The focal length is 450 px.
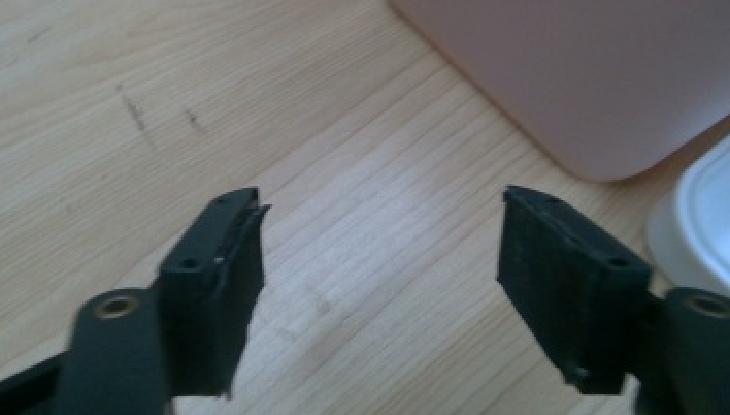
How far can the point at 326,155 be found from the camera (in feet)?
0.625

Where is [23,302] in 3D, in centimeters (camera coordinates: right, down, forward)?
(-13.2, 3.7, 16.5)

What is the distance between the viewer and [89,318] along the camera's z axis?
63 mm

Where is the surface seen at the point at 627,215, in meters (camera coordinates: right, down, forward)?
(0.104, 0.003, 0.185)

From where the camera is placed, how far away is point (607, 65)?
5.64 inches

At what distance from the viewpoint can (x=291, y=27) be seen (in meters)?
0.215

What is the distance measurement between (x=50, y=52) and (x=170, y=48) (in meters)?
0.060

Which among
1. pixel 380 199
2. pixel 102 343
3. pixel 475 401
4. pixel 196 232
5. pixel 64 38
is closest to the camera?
pixel 102 343

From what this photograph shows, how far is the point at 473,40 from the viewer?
0.184 metres

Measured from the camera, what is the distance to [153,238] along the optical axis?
0.176m

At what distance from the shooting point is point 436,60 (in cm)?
20.9

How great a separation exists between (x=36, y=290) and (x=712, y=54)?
0.770 ft

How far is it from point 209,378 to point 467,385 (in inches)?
4.42

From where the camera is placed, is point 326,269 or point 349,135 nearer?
point 326,269

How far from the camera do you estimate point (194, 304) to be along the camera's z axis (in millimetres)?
69

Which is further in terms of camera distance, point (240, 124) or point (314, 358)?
point (240, 124)

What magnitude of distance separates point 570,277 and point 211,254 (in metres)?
0.061

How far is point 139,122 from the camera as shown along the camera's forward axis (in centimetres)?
19.4

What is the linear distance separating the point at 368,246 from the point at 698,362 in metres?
0.125

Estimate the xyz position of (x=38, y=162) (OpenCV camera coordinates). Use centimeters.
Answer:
(-14.3, -2.0, 18.6)

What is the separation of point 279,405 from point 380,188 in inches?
3.54

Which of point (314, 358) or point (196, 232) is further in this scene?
point (314, 358)

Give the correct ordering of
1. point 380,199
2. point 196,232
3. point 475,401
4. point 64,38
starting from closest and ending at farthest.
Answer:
point 196,232
point 475,401
point 380,199
point 64,38
